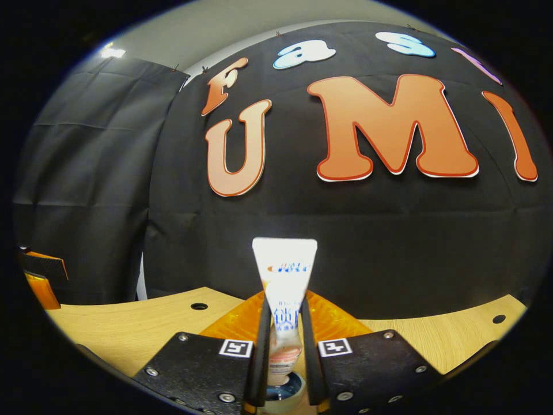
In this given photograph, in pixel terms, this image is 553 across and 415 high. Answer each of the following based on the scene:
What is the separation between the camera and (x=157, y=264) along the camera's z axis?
2.152 ft

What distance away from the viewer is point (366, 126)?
318mm

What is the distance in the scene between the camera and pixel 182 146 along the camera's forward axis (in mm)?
672

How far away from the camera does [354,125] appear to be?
33.1 cm

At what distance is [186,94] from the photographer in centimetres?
70.2

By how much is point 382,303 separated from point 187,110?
42.12 inches

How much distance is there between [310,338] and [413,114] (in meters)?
0.44

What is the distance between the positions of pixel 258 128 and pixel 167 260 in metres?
0.68

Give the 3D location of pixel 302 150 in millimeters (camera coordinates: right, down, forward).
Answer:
(58, -151, 405)

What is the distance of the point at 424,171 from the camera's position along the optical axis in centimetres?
26.3

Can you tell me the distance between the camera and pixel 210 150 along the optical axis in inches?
23.51

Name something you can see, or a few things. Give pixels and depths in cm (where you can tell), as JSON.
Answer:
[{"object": "cup", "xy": [280, 393]}, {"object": "white plastic toothpaste tube", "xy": [284, 288], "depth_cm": 10.4}]

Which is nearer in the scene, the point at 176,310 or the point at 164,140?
the point at 176,310

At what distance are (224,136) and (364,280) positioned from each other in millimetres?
617

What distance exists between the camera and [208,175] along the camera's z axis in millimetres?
595

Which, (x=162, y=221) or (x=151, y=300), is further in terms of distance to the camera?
(x=162, y=221)

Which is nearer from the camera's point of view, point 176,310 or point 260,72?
point 176,310

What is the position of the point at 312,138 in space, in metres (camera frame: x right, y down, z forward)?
(0.081, -0.179, 0.389)
